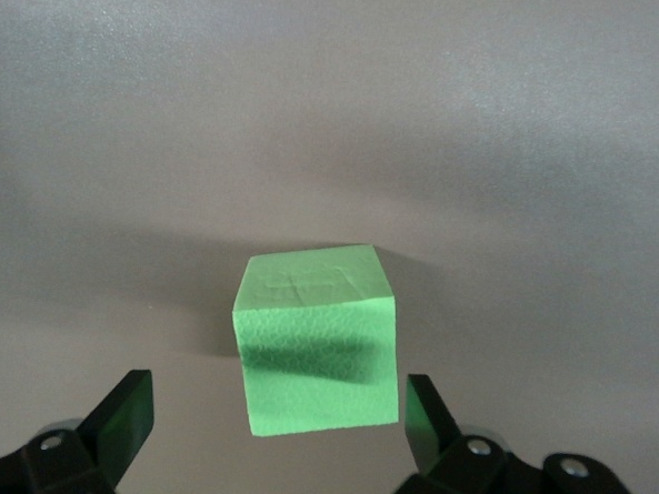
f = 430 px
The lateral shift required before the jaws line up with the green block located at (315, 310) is 1.3 centimeters right.
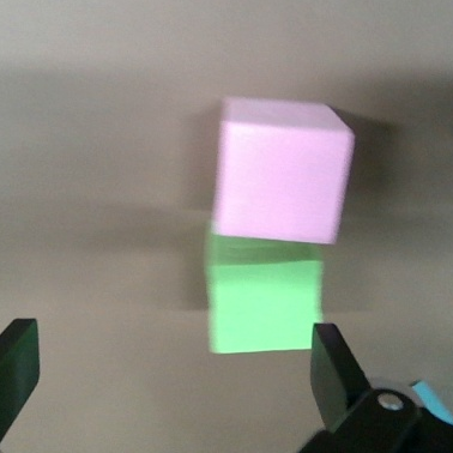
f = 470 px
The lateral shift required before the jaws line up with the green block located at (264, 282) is 4.1 centimeters right.
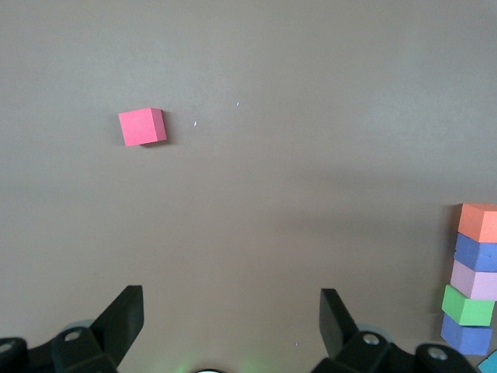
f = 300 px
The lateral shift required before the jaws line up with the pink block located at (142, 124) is 18.3 centimeters left.
